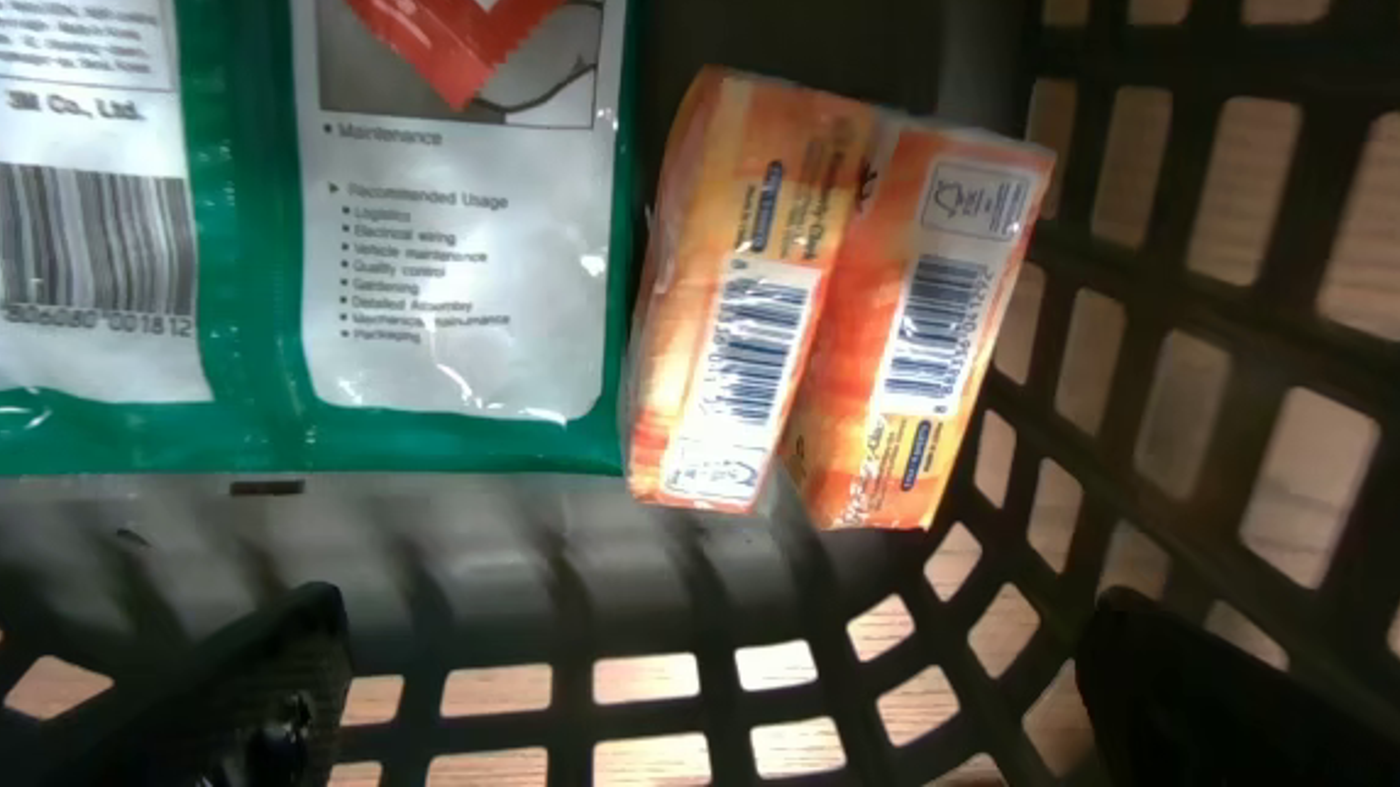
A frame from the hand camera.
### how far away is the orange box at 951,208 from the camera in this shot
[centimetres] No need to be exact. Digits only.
13

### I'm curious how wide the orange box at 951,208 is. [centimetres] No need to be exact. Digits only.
3

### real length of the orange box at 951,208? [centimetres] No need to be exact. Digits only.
8

